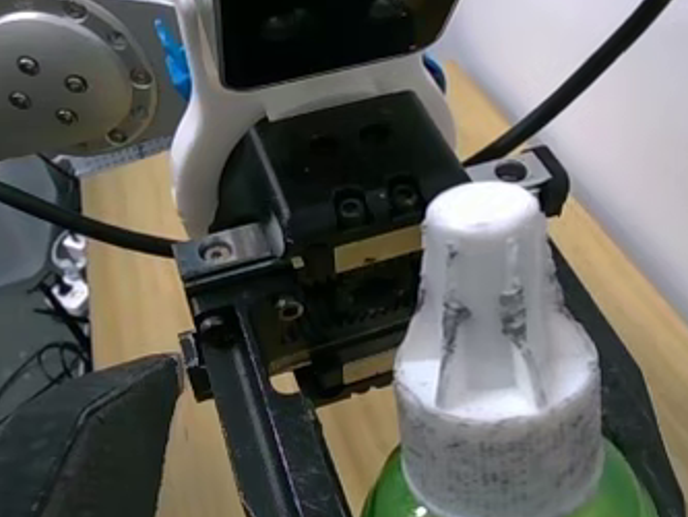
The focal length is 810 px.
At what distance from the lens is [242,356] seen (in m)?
0.15

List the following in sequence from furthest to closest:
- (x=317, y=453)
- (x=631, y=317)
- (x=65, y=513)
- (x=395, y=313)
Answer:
1. (x=631, y=317)
2. (x=395, y=313)
3. (x=317, y=453)
4. (x=65, y=513)

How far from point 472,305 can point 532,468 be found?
2.3 cm

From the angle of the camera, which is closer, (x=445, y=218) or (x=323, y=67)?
(x=445, y=218)

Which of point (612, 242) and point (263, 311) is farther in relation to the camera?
point (612, 242)

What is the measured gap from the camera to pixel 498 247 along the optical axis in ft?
0.29

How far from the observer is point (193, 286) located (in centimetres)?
14.9

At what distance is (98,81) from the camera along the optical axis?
225mm

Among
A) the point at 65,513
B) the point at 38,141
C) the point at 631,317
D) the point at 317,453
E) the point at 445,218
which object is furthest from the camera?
the point at 631,317

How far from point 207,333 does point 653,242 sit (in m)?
0.35

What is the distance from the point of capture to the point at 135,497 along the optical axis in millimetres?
85

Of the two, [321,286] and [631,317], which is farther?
[631,317]

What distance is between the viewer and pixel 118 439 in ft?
0.27

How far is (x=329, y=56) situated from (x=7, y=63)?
4.74 inches

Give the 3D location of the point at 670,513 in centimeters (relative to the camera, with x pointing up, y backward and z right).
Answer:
(-4.2, -12.6, 5.3)

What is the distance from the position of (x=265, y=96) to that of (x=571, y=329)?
0.08 metres

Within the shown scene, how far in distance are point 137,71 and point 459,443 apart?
0.17 m

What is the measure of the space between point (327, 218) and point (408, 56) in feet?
0.13

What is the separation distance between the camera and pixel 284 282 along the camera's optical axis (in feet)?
0.50

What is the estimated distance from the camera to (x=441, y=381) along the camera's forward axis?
9.6cm

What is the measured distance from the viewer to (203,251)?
15.4 cm

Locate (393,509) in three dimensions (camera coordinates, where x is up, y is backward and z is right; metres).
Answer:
(-0.036, -0.115, 0.007)

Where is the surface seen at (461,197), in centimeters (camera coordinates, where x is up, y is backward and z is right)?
(0.7, -9.2, 1.4)
